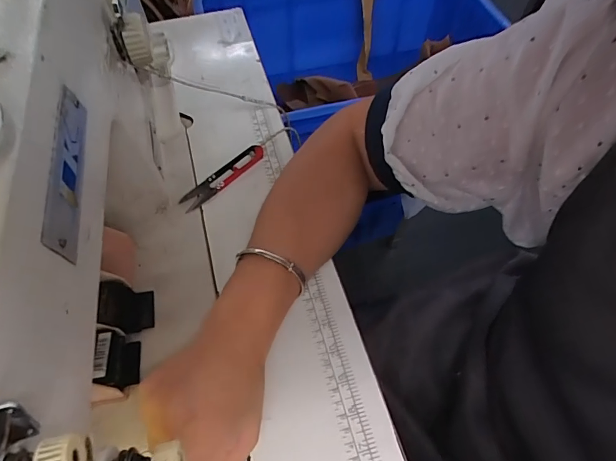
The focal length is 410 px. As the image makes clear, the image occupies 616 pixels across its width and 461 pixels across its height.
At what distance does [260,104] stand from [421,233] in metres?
0.648

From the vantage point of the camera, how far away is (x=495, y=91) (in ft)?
0.923

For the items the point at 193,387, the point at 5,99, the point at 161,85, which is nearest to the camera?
the point at 5,99

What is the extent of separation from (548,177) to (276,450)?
27.8 centimetres

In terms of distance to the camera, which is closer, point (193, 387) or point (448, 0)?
point (193, 387)

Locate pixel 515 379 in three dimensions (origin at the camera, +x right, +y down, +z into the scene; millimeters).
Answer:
(189, 136, 371)

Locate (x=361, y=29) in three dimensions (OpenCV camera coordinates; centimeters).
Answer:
(11.3, -42.2, 85.8)

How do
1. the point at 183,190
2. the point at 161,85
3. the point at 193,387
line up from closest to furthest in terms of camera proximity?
the point at 193,387
the point at 161,85
the point at 183,190

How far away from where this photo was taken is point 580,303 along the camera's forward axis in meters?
0.278

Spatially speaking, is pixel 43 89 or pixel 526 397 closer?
pixel 43 89

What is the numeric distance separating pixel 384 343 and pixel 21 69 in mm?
446

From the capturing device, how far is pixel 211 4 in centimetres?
78.3

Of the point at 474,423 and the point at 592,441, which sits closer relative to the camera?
the point at 592,441

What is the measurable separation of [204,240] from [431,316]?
0.989 feet

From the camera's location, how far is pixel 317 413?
0.320m

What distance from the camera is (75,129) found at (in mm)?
226

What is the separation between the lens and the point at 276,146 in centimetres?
46.4

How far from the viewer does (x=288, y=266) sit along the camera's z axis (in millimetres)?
331

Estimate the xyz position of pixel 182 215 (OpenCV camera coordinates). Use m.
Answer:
(-0.128, -0.016, 0.417)

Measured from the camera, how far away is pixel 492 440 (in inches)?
16.22

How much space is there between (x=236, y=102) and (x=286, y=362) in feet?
0.966

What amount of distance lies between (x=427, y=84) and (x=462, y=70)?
2.7 centimetres

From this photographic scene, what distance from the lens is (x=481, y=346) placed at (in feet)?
1.518
